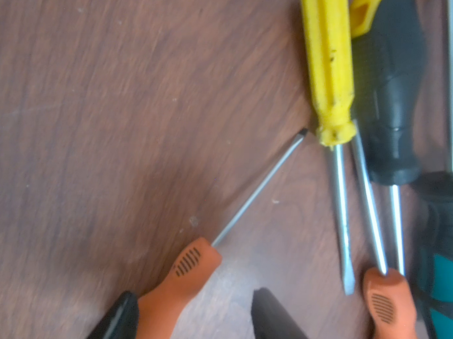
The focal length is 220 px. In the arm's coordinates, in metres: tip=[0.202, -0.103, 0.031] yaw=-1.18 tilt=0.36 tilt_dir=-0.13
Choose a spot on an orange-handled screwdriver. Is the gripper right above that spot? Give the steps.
Orange-handled screwdriver: at (163, 303)
Spot straight below the gripper: (194, 282)
Offset right in the picture ≈ -0.015 m
Offset up in the picture ≈ -0.007 m
Picture right, in the arm's axes = (cos(yaw), sin(yaw)) = (cos(-1.18), sin(-1.18)) = (0.381, -0.925)
Picture up, in the arm's axes = (-sin(yaw), cos(yaw)) = (0.925, 0.381)
Move = offset right × picture right + offset up × picture up = -0.015 × (0.381, -0.925) + (-0.007) × (0.925, 0.381) = (-0.012, 0.011) m
Target = tip + move = (0.202, -0.103) + (-0.012, 0.011) = (0.190, -0.092) m
Length of the move = √((-0.012)² + 0.011²) = 0.016 m
Lined up (within 0.02 m)? 0.016 < 0.02, so yes
